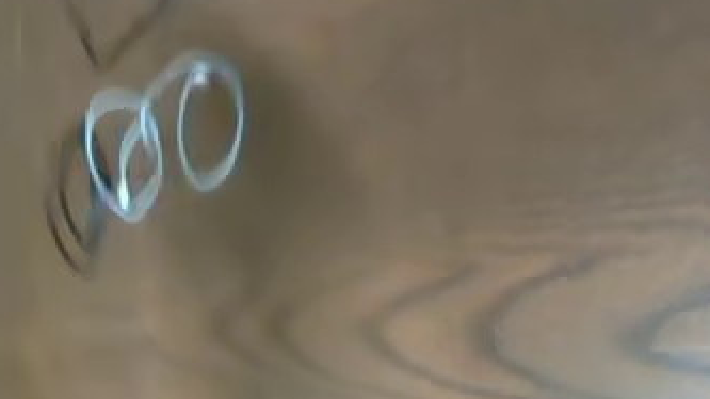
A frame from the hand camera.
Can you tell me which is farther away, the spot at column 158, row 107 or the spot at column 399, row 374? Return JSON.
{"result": "spot at column 158, row 107"}
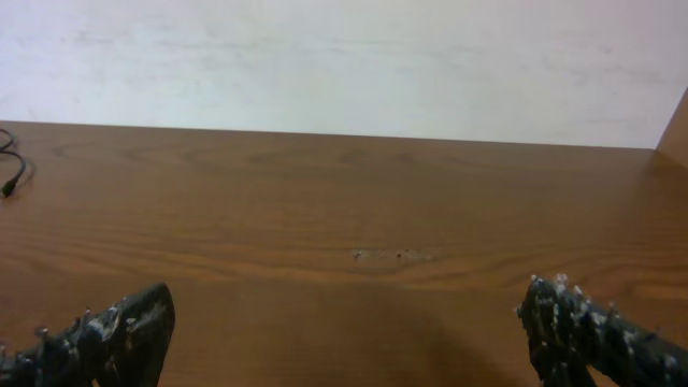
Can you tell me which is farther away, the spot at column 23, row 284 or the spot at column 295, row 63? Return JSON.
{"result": "spot at column 295, row 63"}
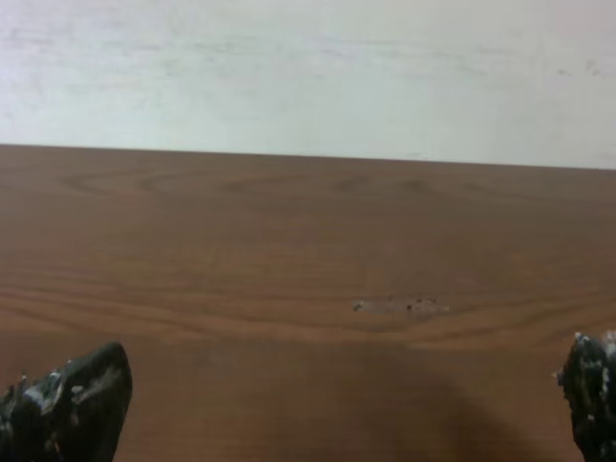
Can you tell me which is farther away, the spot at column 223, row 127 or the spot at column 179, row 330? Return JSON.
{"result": "spot at column 223, row 127"}
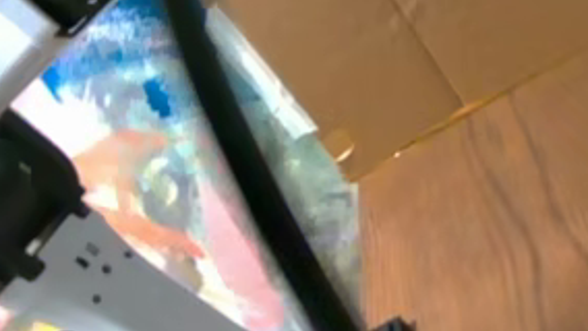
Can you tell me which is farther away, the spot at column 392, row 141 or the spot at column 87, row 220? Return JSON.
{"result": "spot at column 392, row 141"}
